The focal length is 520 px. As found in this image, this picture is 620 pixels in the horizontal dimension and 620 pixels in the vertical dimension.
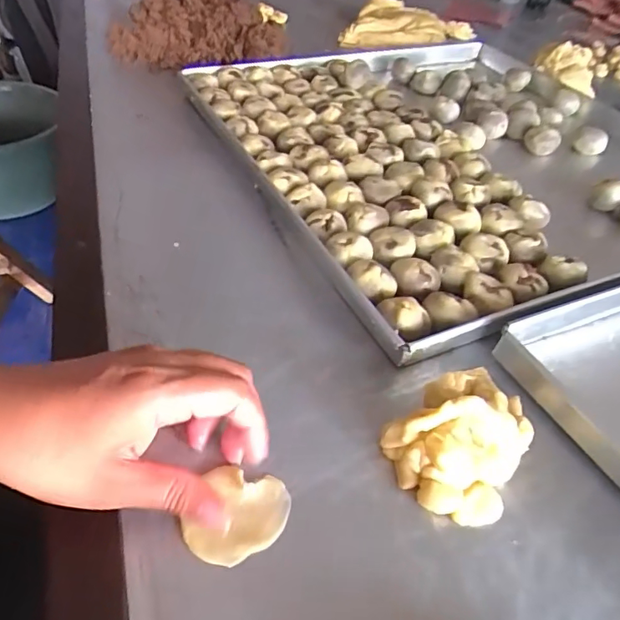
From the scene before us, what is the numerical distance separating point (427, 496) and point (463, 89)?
0.578 meters

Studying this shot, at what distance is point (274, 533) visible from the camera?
0.903 ft

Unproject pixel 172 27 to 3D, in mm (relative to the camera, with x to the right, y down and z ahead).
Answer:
(-193, -395, 724)

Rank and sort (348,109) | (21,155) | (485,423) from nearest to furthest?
(485,423)
(348,109)
(21,155)

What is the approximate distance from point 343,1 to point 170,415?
1105 mm

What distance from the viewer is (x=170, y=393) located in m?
0.247

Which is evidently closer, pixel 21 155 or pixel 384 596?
pixel 384 596

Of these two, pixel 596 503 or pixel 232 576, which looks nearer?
pixel 232 576

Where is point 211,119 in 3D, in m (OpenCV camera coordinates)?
(-0.110, -0.214, 0.581)

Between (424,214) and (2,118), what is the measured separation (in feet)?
5.510

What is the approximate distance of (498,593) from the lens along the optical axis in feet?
0.871

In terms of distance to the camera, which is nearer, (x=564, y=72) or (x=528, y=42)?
(x=564, y=72)

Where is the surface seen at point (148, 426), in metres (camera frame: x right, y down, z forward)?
(-0.076, 0.055, 0.244)

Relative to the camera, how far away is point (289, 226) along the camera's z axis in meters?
0.459

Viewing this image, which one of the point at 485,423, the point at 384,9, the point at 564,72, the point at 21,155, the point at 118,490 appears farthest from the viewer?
the point at 21,155

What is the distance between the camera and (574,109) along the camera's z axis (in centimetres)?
70.1

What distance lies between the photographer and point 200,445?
30.4 centimetres

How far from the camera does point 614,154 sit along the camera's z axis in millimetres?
619

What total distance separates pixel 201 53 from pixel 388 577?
2.329 feet

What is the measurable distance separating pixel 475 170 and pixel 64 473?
0.466 metres

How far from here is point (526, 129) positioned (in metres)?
0.609

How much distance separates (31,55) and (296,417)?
2.277m

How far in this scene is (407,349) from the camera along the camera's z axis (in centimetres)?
34.8
